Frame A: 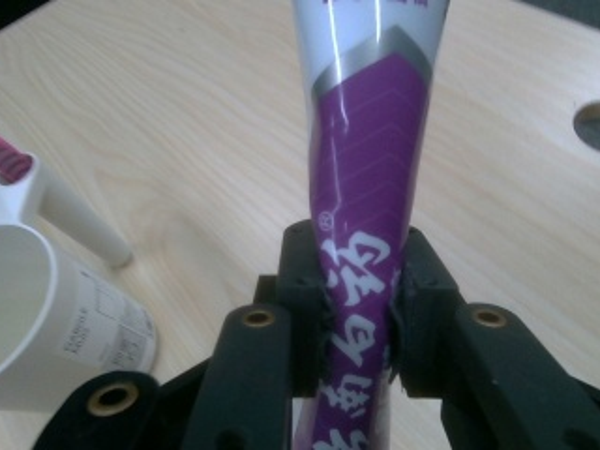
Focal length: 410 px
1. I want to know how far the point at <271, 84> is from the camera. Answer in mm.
344
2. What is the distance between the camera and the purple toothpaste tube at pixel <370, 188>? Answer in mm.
71
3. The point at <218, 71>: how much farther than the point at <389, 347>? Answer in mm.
285
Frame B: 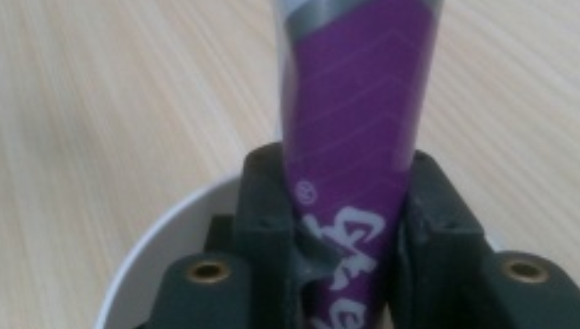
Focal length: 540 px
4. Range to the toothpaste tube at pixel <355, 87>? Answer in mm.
69
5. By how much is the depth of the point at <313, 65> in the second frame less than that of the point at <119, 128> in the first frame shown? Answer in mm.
283
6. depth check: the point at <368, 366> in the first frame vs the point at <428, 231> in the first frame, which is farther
point at <428, 231> in the first frame
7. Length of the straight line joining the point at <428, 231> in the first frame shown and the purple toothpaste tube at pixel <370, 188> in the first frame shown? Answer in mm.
195
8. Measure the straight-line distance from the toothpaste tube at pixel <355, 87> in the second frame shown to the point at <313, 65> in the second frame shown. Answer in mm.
6
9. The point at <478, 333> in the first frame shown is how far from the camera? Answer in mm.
64
